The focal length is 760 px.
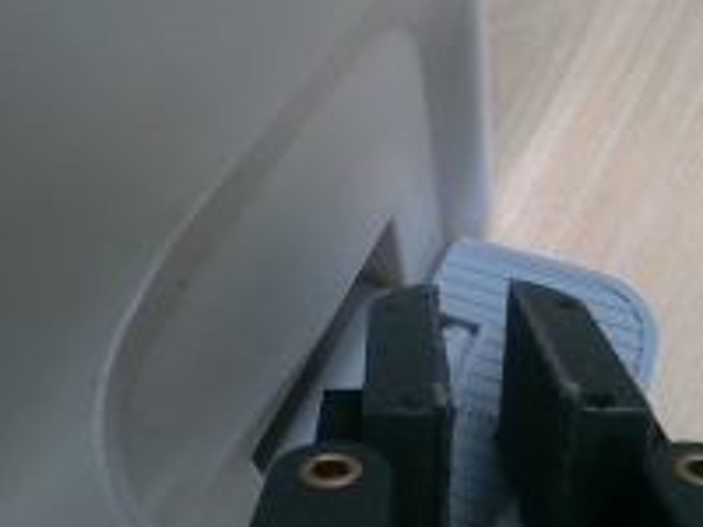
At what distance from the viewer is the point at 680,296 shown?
13.1cm

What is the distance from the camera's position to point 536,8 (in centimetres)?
19.3

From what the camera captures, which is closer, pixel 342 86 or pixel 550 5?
pixel 342 86

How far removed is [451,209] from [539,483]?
0.173 ft

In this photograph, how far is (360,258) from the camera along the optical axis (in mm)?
95

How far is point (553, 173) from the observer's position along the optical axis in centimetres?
15.6

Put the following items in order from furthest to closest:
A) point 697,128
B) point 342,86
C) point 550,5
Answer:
1. point 550,5
2. point 697,128
3. point 342,86

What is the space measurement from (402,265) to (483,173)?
0.04 metres

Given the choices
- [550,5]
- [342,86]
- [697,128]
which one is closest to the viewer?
[342,86]

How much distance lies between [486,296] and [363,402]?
0.04 metres

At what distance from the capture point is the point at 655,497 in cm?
6.1

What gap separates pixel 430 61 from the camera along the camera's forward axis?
96 mm

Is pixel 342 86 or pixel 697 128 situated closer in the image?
pixel 342 86

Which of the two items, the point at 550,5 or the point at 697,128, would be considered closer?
the point at 697,128

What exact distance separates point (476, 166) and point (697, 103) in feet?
0.21

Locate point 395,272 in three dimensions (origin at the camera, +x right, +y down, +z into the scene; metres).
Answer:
(0.006, 0.001, 0.107)

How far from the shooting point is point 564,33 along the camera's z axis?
0.18 m

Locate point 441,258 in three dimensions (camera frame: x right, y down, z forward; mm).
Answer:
(14, -1, 121)

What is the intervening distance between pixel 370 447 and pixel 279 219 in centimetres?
2.5

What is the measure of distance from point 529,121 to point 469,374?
3.24 inches

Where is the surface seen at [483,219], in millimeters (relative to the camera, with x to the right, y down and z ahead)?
(25, -8, 145)

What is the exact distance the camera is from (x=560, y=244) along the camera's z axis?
14.4 cm

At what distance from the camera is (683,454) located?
6.6 centimetres
